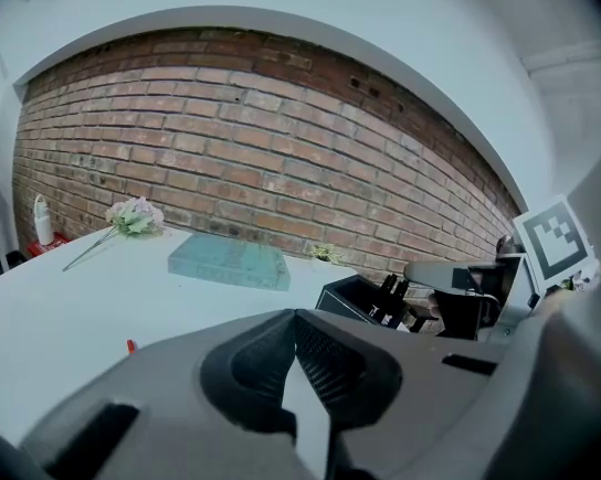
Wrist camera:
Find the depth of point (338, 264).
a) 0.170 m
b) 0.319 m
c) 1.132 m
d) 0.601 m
d
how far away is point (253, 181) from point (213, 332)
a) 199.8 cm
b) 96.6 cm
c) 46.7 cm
c
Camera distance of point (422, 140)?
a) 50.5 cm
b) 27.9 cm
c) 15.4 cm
a
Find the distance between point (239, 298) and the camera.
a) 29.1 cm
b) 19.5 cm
a
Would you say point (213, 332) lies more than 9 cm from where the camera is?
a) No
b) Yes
a
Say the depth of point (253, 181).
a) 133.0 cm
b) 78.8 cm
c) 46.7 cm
c
